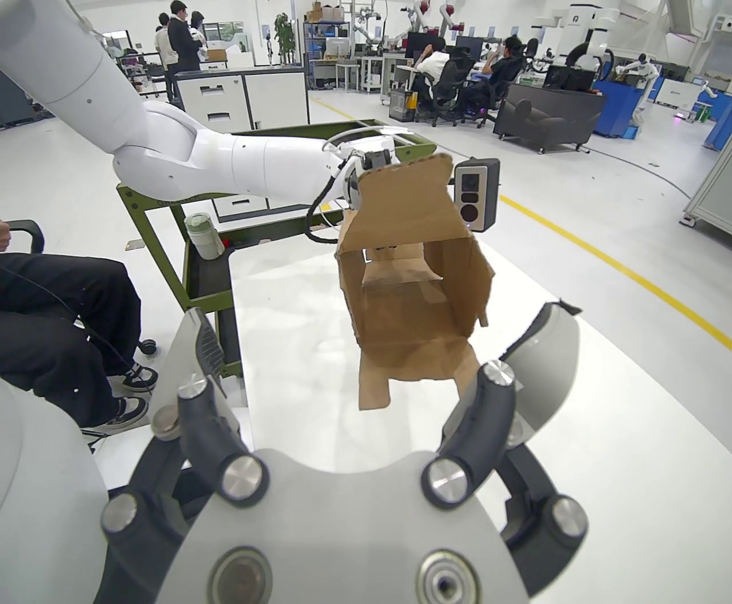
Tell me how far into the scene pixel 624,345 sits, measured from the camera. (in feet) 3.9 ft
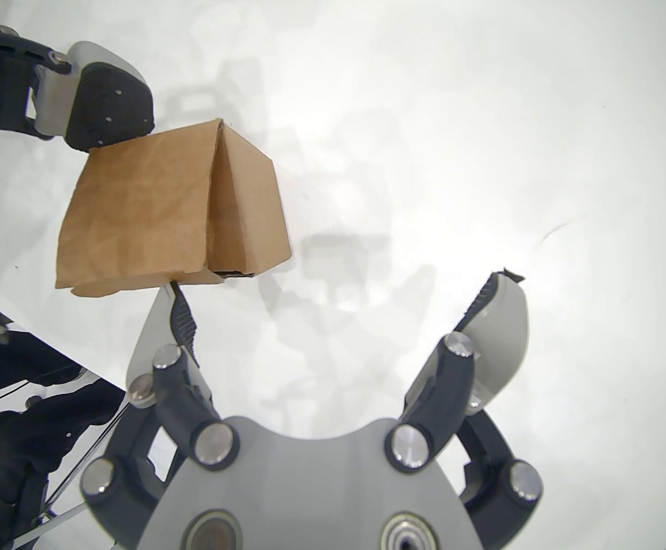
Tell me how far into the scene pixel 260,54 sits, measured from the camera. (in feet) 0.6 ft
